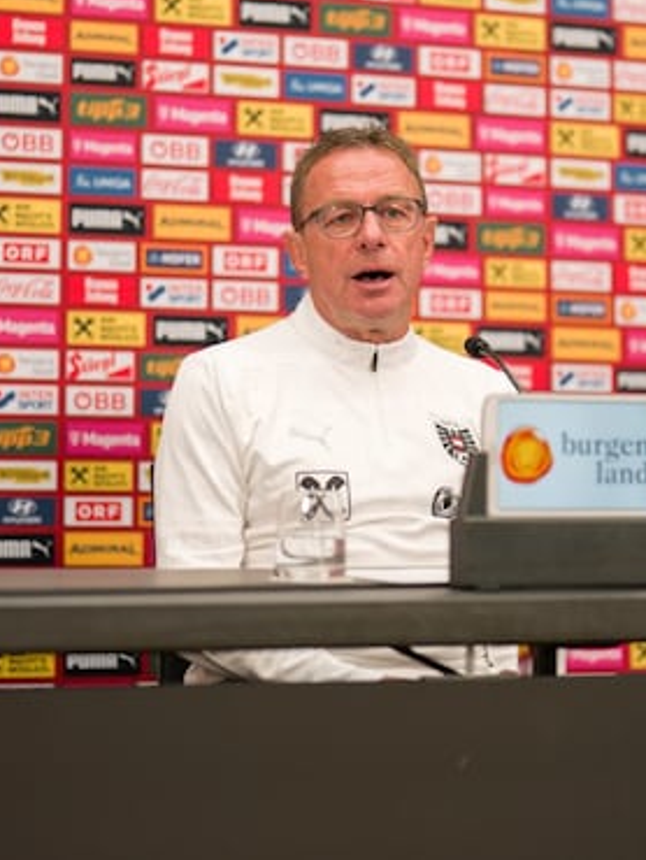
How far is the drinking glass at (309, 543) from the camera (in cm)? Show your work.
Opposite edges: (309, 493), (309, 582)
Actual size ≈ 10.5 cm
Apparent size = 582 - 493 = 89 px
Focal length ≈ 1590 px
Distance from the camera = focal length · actual size / apparent size = 1590 · 10.5 / 89 = 187.6 cm
